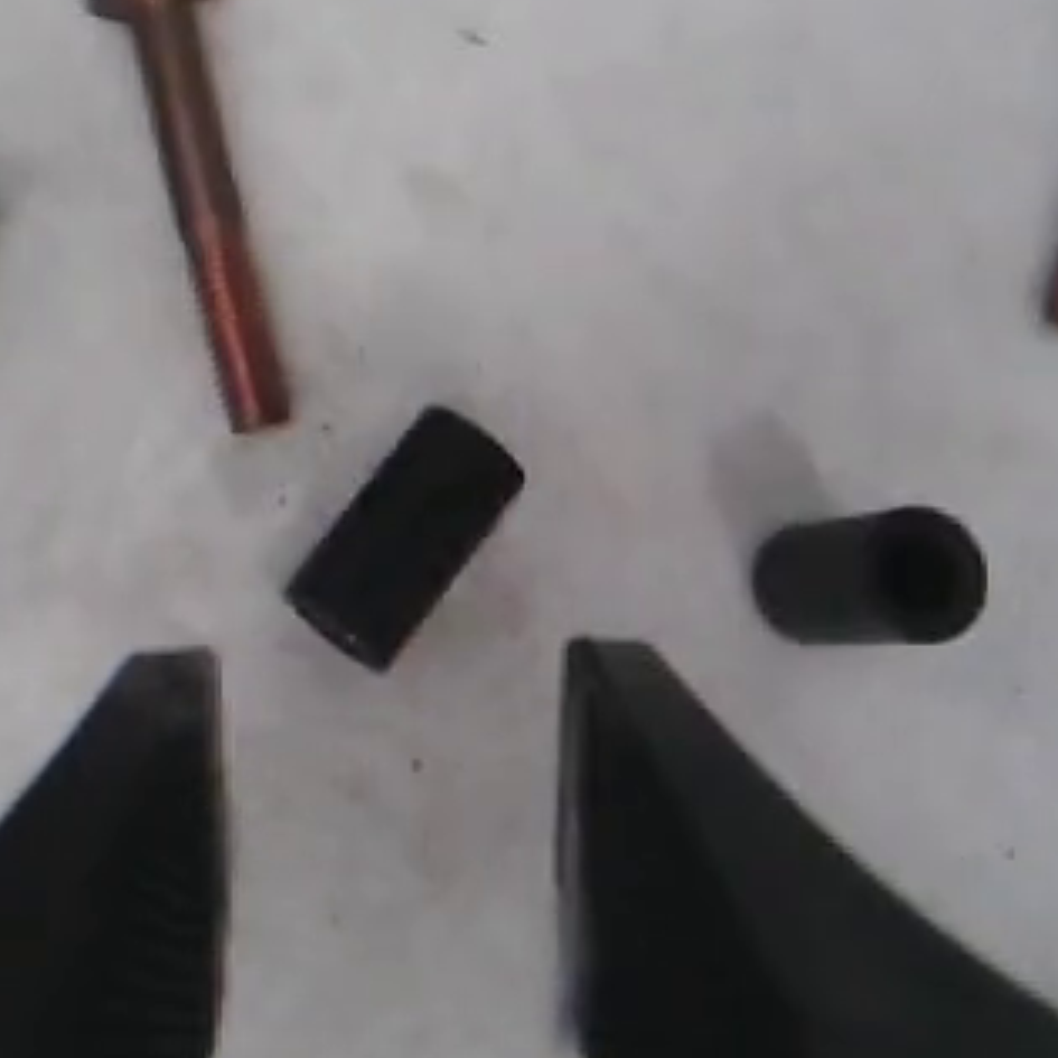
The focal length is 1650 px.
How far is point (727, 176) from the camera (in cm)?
21.8
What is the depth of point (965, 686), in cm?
21.1
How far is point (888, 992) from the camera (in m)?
0.073
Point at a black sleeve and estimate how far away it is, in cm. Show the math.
Position in the image: (404, 532)
Opposite edges: (325, 640), (485, 432)
Size in pixels = sqrt((485 - 325)^2 + (640 - 432)^2) = 262 px
Actual size ≈ 3.1 cm
Depth = focal length * actual size / size in pixels = 1650 * 3.1 / 262 = 19.5 cm
